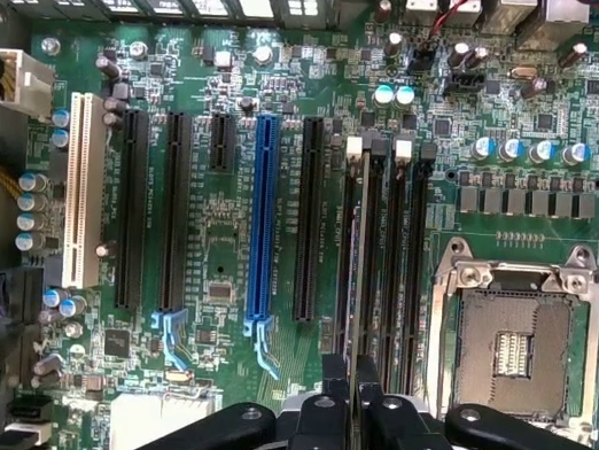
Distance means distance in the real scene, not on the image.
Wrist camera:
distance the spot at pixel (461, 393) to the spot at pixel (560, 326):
5.3 cm
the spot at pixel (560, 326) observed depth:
19.6 cm
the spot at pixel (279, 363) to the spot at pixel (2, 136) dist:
16.4 cm
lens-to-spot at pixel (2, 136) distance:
21.0 cm
